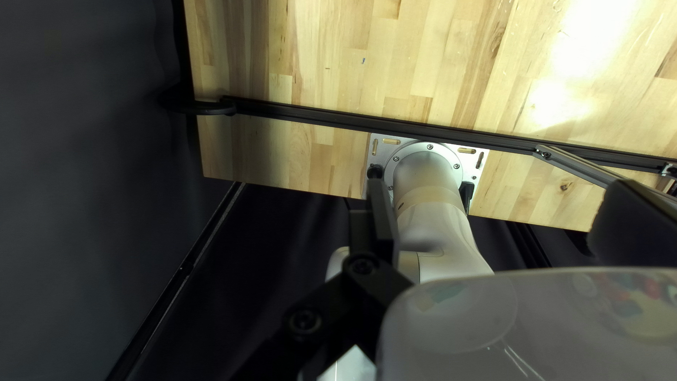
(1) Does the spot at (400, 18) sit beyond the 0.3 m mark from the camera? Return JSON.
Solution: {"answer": true}
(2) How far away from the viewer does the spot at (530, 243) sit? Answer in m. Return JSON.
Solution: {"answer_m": 0.866}
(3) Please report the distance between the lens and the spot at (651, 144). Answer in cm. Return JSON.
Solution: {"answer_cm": 55.9}
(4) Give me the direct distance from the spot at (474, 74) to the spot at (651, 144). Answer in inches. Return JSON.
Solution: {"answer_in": 11.5}
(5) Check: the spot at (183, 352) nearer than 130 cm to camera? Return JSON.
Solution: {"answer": true}
